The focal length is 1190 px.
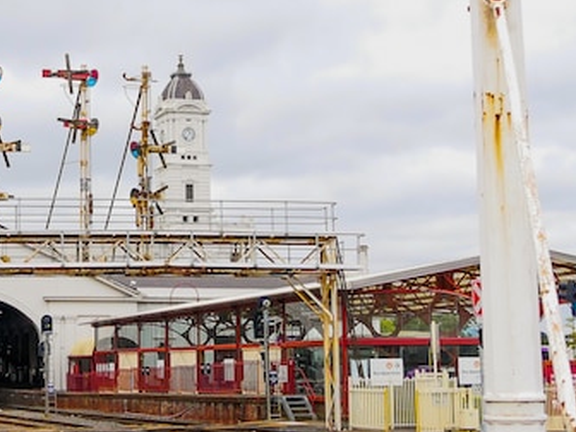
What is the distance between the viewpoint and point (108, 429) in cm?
3403

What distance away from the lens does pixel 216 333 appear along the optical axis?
2264 inches

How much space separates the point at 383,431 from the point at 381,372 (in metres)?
4.41

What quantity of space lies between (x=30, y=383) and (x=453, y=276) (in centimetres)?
3743

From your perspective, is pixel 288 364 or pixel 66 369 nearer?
pixel 288 364

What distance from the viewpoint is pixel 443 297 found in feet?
144

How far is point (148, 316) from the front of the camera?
52935mm

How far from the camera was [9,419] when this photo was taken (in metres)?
43.1

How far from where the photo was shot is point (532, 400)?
158 inches

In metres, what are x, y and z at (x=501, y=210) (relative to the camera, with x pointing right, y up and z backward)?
(0.71, 0.02, -4.18)

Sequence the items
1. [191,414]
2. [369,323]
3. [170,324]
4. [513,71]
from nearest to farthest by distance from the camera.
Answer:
[513,71]
[191,414]
[369,323]
[170,324]

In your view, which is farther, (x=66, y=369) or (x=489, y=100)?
(x=66, y=369)

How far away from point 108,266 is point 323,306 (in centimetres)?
647

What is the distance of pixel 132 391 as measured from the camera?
5158 centimetres

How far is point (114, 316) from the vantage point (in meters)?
60.5

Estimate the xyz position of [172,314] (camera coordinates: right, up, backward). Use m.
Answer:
(-4.79, -4.09, -49.16)

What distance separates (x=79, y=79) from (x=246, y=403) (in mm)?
23740

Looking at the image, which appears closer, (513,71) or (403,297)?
(513,71)

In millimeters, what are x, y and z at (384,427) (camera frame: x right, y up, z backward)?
(2508, -5597, -32137)

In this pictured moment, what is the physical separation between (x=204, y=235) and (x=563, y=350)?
3170cm

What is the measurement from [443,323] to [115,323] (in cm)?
2983

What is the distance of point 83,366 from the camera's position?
60.6 m

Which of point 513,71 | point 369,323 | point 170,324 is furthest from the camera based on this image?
point 170,324
